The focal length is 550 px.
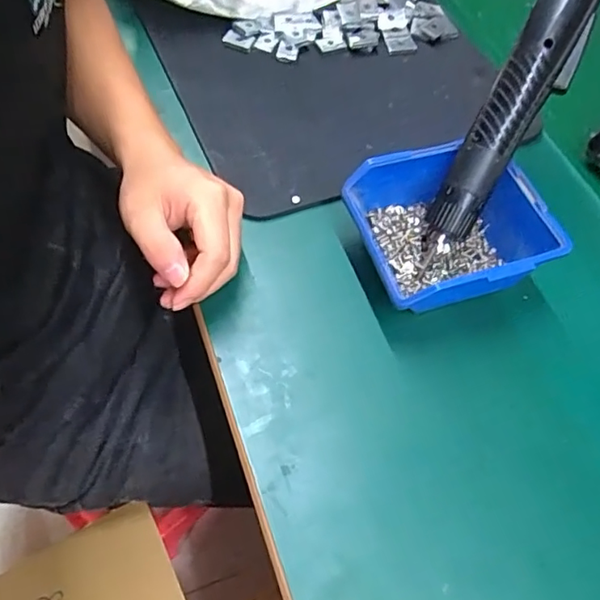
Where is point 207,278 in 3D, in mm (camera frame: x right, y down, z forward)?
(-58, -14, 344)

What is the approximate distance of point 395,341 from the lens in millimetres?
389

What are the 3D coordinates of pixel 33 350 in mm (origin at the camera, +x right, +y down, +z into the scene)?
(-198, 38, 405)

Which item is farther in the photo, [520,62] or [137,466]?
[137,466]

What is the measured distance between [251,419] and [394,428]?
0.095 m

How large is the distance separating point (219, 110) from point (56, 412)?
0.290m

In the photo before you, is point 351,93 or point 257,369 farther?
point 351,93

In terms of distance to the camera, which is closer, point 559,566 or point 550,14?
point 559,566

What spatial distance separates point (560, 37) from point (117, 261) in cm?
37.6

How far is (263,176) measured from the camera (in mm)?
450

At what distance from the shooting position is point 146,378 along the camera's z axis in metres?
0.484

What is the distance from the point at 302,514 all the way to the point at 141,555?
22.1cm

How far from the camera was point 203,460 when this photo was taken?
0.479m

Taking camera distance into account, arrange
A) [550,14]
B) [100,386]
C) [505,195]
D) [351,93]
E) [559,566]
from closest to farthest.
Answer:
[559,566] < [550,14] < [505,195] < [100,386] < [351,93]

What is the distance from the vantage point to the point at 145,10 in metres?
0.527

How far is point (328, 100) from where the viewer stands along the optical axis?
19.78 inches

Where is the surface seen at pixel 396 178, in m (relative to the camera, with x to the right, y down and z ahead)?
(0.072, -0.091, 0.407)

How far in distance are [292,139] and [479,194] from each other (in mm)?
174

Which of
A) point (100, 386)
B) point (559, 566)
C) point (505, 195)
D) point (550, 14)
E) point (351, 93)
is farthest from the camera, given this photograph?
point (351, 93)

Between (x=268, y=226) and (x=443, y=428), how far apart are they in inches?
7.73

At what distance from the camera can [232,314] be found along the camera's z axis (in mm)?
387

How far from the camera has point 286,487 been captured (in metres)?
0.328

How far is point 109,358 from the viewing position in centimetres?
46.5
